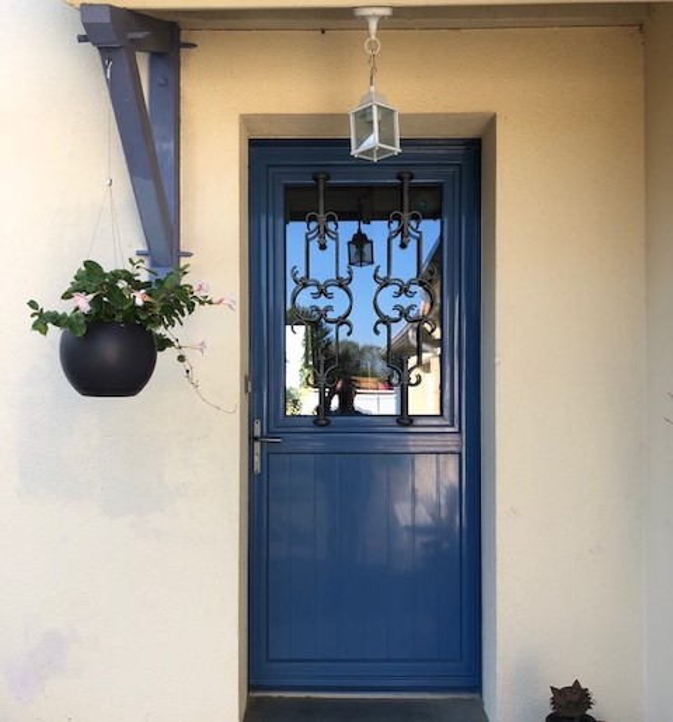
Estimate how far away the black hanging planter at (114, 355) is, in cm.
218.6
